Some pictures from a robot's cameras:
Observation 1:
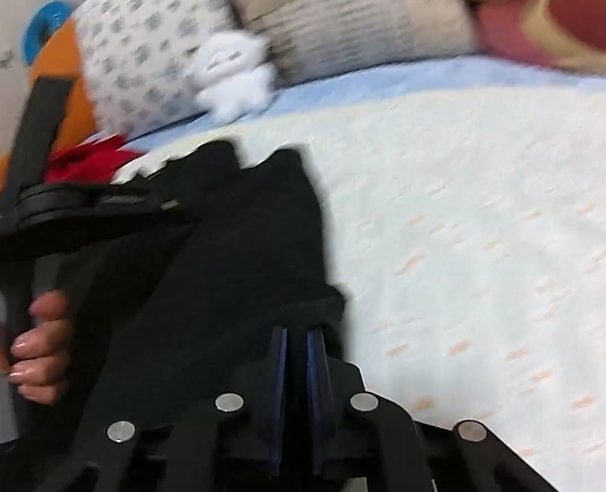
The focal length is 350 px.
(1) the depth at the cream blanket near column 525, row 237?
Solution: Around 19.2 centimetres
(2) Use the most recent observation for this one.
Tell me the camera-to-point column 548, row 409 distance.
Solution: Around 12.2 centimetres
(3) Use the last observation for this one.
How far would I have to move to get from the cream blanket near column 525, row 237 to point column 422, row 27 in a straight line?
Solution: Around 41.1 centimetres
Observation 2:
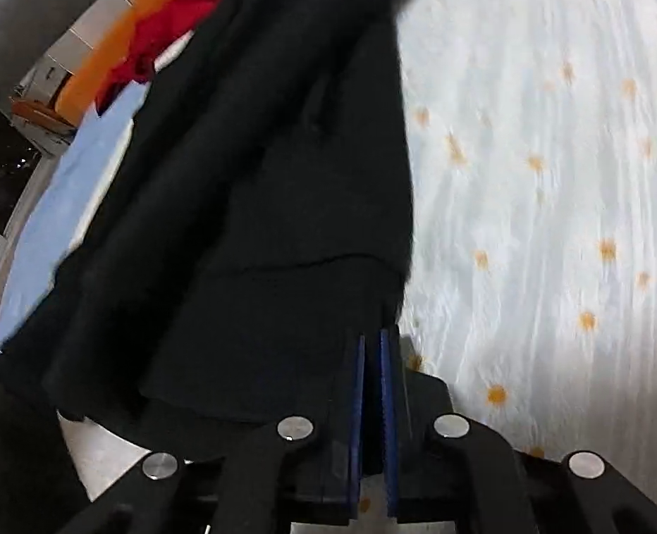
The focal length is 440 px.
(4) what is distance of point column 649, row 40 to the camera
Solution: Around 12.1 centimetres
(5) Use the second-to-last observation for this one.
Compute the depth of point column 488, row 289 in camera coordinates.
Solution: Around 18.0 centimetres
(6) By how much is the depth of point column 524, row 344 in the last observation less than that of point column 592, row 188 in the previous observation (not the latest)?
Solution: 8.4 centimetres
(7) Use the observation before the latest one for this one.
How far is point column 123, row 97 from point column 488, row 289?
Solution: Around 69.6 centimetres
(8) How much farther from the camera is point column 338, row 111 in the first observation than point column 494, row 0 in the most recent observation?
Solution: 22.6 centimetres
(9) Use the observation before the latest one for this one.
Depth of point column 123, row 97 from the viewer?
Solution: Around 58.3 centimetres
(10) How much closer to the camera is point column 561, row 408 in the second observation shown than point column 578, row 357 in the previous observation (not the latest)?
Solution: 3.7 centimetres
